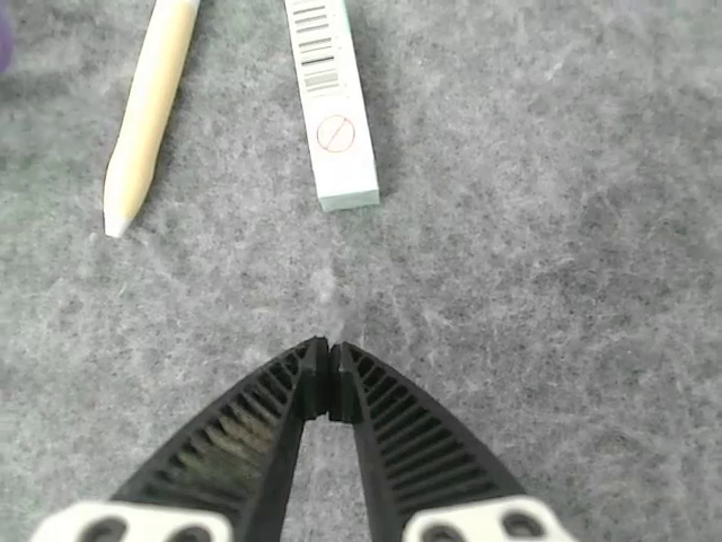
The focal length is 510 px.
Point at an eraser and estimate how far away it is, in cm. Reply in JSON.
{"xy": [329, 107], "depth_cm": 13.3}
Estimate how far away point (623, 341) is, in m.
0.14
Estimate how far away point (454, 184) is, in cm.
14.4
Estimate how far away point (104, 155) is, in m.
0.15
